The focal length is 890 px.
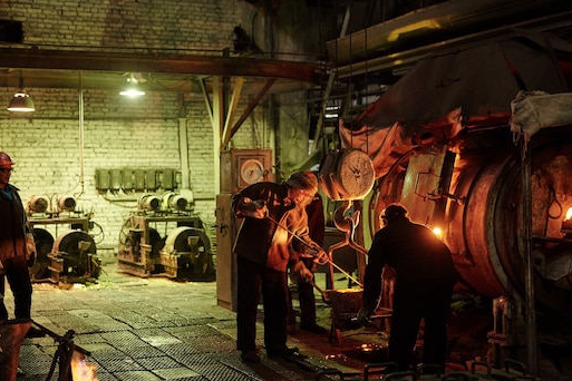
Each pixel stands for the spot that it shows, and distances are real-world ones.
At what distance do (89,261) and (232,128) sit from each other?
3522mm

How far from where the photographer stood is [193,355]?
376 inches

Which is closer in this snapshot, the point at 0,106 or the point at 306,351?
the point at 306,351

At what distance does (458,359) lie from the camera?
947 centimetres

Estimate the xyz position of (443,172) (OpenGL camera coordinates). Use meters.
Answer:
(1.80, 0.21, -10.18)

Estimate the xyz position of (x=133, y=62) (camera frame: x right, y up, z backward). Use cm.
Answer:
(-251, 210, -1463)

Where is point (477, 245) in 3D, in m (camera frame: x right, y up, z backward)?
(2.04, -0.59, -9.45)

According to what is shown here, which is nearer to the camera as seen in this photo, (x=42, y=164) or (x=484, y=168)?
(x=484, y=168)

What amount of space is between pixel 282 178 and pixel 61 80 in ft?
16.8

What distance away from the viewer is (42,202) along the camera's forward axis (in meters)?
16.4

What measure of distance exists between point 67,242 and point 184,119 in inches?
206

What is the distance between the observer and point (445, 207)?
1004 centimetres

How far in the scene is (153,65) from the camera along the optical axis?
14803mm

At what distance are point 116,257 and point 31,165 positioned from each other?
2640 millimetres

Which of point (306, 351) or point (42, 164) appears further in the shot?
point (42, 164)

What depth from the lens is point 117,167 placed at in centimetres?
1946

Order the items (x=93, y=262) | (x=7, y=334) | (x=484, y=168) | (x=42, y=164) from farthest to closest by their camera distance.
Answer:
(x=42, y=164)
(x=93, y=262)
(x=484, y=168)
(x=7, y=334)

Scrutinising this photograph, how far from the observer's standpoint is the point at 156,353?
9.68m

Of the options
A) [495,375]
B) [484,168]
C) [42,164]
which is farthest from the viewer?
[42,164]

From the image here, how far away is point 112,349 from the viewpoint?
988 centimetres

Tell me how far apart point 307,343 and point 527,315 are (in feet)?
9.42

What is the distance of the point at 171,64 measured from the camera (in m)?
14.8

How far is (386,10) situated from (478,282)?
11037mm
